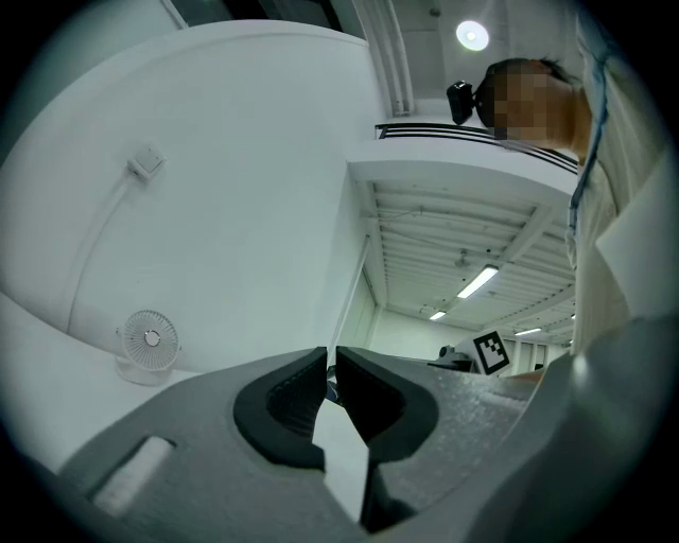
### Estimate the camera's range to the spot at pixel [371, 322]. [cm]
492

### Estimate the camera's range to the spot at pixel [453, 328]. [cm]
425

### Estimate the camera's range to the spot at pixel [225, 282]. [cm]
58

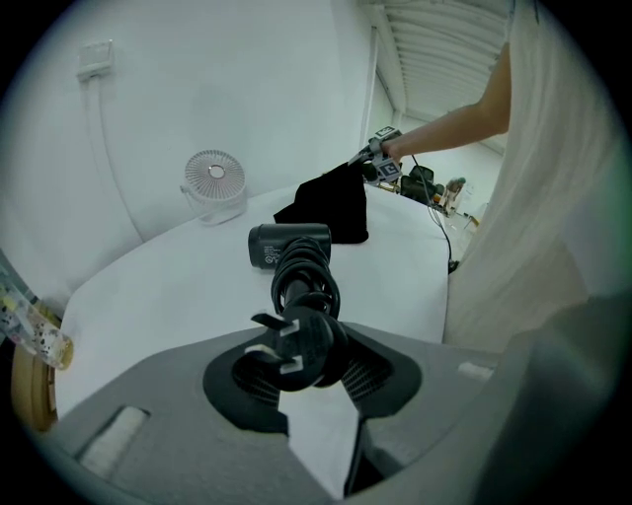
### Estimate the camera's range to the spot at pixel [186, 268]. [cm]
23

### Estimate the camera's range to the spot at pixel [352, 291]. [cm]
22

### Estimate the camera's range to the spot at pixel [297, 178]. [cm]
83

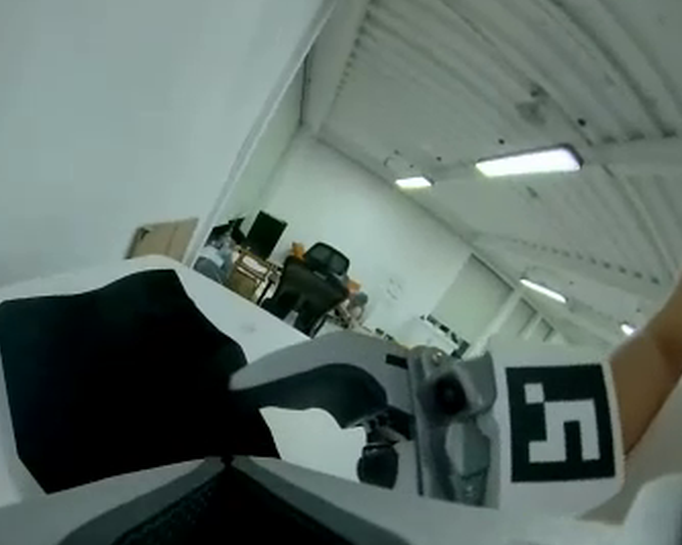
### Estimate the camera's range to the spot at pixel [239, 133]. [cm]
135

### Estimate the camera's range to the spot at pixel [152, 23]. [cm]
41

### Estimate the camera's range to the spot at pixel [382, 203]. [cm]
539

